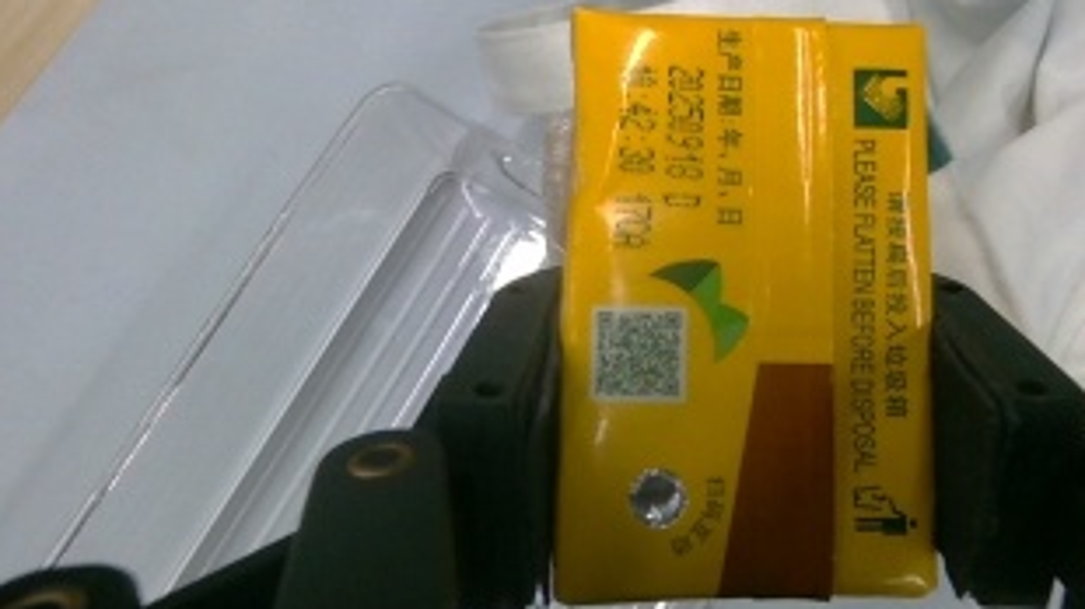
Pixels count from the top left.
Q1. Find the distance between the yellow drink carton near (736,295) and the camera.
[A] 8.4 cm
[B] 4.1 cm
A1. [A] 8.4 cm

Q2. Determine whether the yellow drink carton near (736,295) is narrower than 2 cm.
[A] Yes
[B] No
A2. [B] No

